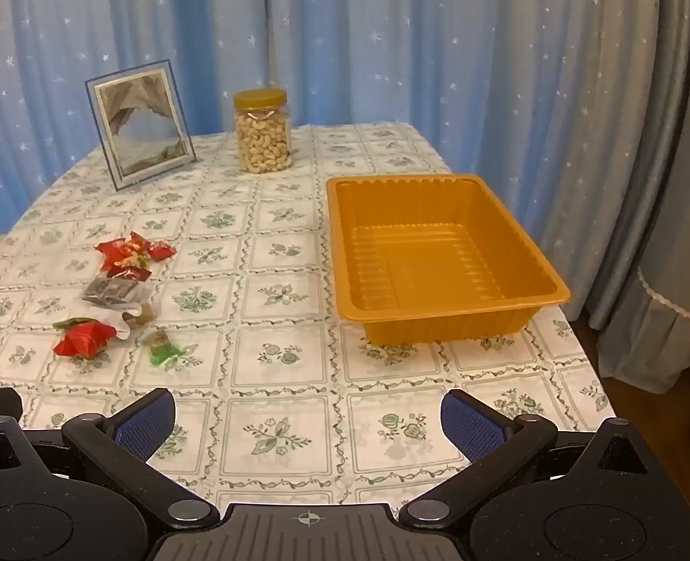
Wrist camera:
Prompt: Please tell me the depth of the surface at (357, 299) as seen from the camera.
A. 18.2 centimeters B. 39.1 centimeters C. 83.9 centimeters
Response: B.

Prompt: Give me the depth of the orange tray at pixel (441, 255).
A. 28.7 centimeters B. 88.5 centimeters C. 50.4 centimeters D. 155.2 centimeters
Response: C.

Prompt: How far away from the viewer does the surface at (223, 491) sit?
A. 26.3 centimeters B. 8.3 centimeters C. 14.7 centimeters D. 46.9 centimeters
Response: A.

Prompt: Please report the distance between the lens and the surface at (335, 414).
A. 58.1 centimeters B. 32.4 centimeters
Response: B.

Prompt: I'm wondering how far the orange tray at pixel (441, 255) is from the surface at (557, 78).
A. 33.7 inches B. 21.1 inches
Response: A.

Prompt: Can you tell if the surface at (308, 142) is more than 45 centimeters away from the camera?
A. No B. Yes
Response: B.

